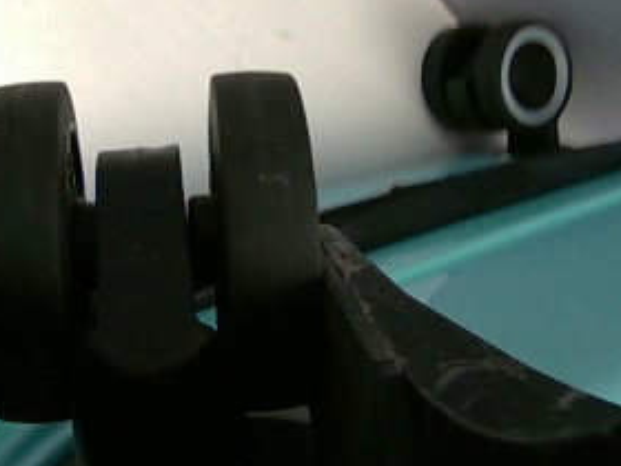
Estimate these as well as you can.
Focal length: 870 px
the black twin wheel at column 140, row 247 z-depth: 12.6 centimeters
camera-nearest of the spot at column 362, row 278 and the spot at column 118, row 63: the spot at column 362, row 278
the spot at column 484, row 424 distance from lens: 6.9 centimeters
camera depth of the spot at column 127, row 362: 11.7 centimeters
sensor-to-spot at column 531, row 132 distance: 42.7 centimeters
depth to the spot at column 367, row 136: 41.6 centimeters
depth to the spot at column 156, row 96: 33.9 centimeters
